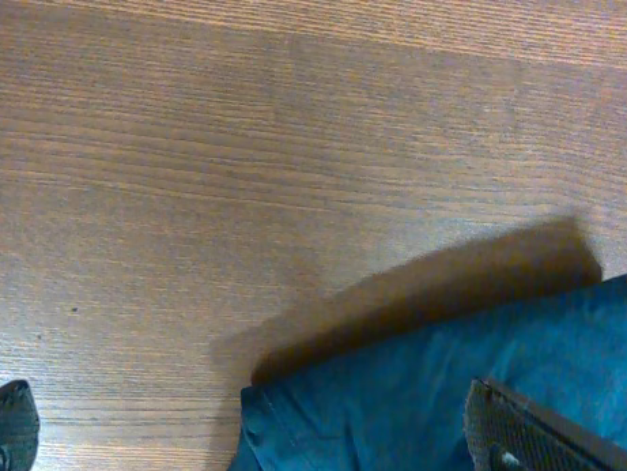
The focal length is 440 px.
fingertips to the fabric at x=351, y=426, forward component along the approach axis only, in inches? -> 5 in in the pointing direction.
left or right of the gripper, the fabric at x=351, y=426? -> Right, that's it.
